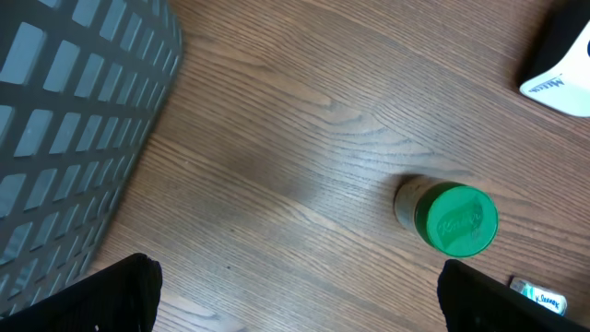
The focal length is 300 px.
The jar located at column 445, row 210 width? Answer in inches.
2.4

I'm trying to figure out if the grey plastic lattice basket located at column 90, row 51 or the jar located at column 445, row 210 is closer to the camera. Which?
grey plastic lattice basket

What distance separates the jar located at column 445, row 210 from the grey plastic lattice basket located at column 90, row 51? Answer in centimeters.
28.4

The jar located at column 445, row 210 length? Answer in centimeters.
10.0

